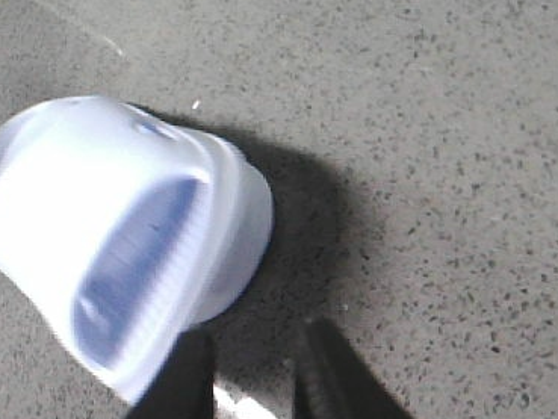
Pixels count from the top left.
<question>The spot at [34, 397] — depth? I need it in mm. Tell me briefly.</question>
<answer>Along the camera's viewing axis, the spot at [34, 397] is 410 millimeters out.</answer>
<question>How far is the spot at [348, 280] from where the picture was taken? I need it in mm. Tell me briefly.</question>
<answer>From the viewpoint of this photo, the spot at [348, 280] is 290 millimeters away.</answer>
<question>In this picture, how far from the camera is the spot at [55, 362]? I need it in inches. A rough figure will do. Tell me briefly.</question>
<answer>The distance between the lens and the spot at [55, 362] is 16 inches.</answer>
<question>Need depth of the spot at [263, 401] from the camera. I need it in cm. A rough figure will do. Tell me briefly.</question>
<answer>In camera coordinates, the spot at [263, 401] has a depth of 30 centimeters.</answer>
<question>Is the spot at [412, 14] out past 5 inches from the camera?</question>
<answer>yes</answer>
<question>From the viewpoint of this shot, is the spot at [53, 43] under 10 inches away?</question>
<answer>no</answer>
